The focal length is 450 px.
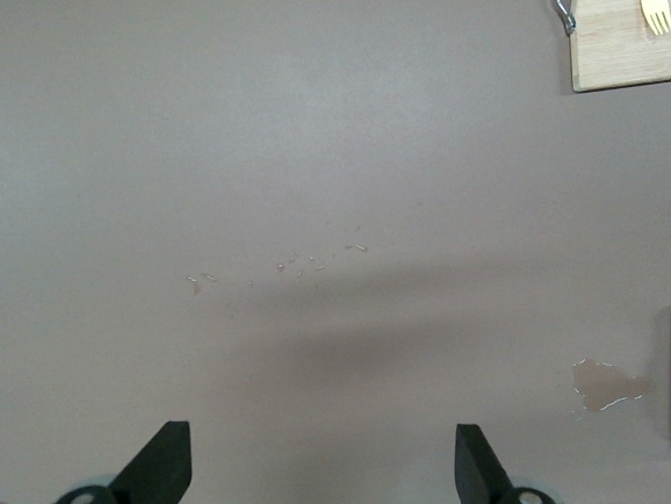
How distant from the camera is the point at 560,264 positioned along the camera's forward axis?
0.516m

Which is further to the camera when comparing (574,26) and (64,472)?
(64,472)

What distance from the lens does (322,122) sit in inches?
19.87

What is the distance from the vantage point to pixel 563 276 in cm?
51.8

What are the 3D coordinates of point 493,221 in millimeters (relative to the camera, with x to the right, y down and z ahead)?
(183, -35, 512)

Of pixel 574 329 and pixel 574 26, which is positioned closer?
pixel 574 26

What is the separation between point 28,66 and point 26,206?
15.5 centimetres

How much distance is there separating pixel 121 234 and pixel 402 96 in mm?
360

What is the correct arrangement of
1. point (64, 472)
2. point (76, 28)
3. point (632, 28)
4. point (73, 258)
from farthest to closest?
point (64, 472)
point (73, 258)
point (76, 28)
point (632, 28)

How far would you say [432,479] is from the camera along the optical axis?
0.569 m

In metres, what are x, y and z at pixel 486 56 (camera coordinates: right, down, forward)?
(0.164, -0.212, 0.484)

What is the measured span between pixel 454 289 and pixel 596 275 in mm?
168

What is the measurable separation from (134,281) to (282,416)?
9.68 inches

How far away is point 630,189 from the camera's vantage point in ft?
1.634

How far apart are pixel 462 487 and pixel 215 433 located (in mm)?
505

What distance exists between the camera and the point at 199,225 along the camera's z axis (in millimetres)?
531

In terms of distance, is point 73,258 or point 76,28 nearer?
point 76,28

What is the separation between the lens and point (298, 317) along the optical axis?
1.781 feet

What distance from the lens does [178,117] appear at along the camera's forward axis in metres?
0.512

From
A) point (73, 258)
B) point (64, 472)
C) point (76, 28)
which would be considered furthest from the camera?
point (64, 472)

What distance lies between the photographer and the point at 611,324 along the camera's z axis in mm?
524

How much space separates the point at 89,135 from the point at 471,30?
43.9 cm

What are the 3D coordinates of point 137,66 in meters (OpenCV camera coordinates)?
(-0.217, -0.203, 0.505)
